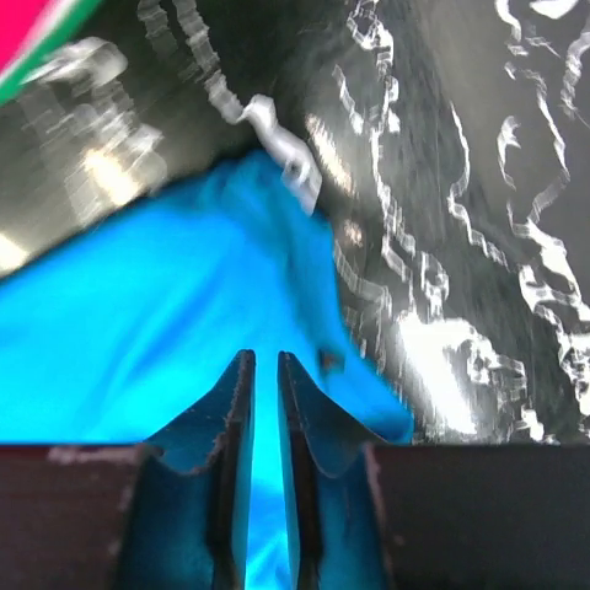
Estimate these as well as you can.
Distance from the end of the fingers to the blue cloth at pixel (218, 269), please.

3.2in.

